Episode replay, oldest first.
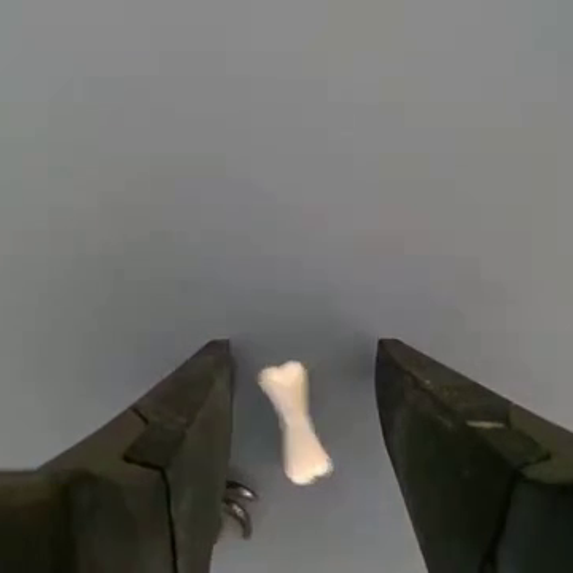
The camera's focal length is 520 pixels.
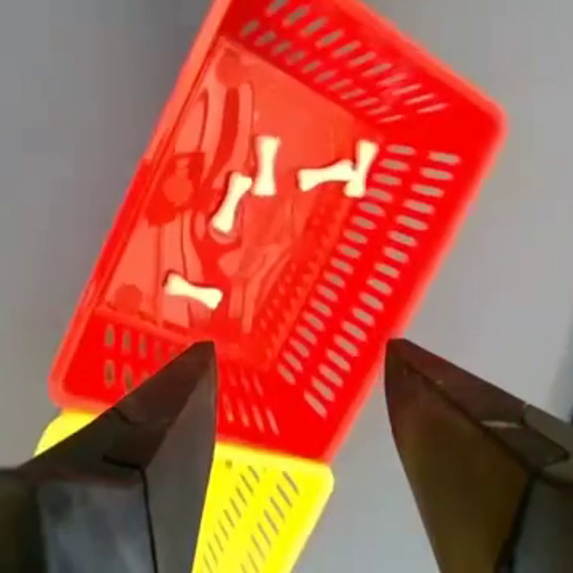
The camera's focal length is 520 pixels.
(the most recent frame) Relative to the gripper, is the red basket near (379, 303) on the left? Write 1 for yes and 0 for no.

0

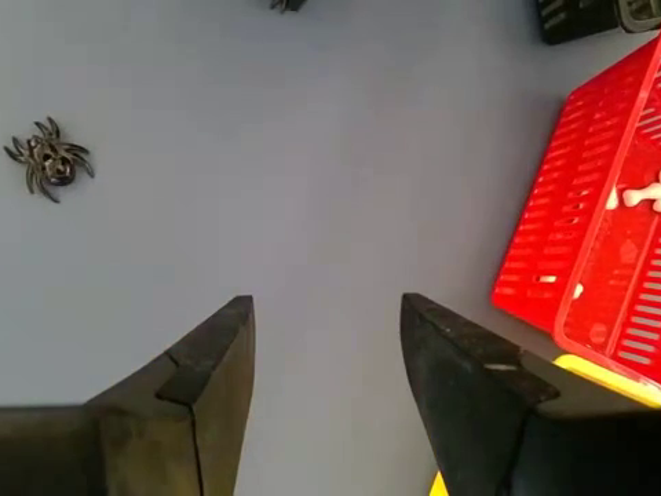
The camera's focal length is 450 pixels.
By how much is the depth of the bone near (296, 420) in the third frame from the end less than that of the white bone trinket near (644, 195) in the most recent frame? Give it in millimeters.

142 millimeters

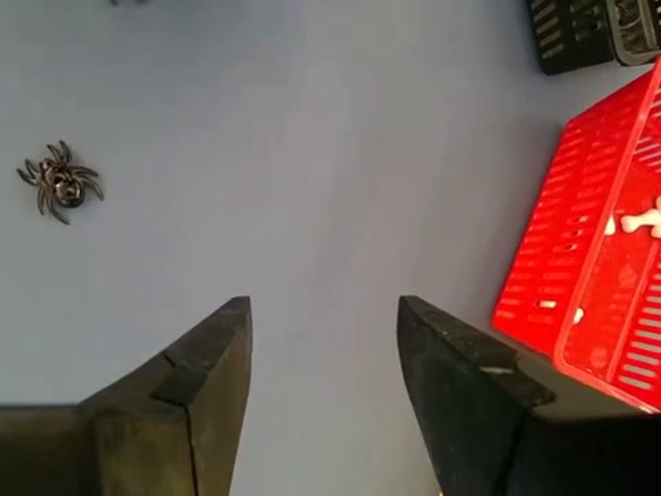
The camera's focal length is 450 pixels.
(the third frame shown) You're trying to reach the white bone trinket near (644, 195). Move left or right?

right

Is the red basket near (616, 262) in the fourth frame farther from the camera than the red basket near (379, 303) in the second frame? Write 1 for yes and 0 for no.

1

